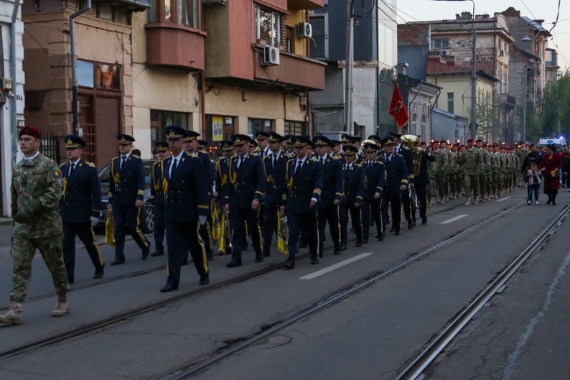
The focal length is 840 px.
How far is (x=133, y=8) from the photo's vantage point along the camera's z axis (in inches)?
940

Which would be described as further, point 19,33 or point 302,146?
point 19,33

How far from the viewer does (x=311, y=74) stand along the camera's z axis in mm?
34772

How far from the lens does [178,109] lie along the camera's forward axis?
1040 inches

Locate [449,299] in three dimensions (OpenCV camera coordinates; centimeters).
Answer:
(182, 122, 938)

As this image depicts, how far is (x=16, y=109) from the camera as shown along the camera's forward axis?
20438 mm

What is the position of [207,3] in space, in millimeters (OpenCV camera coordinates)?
(-2500, -6045, 27341)

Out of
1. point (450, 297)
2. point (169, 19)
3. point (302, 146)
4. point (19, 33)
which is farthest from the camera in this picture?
point (169, 19)

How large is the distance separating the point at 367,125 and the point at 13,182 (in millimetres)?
34788

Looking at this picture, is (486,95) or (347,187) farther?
(486,95)

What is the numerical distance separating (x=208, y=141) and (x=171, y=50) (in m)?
4.59

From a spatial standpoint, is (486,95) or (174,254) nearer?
(174,254)

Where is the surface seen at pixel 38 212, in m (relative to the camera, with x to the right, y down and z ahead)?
(-2.45, 0.23, 8.31)

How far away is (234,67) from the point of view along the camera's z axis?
27.9 metres

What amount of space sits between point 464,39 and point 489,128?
716 inches

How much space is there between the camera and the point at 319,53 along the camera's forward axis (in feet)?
134

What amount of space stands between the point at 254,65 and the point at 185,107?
3.83 m

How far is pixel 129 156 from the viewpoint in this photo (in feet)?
43.5

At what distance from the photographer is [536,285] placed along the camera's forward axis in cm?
1039

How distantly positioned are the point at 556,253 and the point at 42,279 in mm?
7964

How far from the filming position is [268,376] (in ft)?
20.7

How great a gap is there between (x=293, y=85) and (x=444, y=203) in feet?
29.8

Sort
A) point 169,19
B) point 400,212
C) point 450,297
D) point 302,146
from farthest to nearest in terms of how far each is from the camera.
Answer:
point 169,19 → point 400,212 → point 302,146 → point 450,297
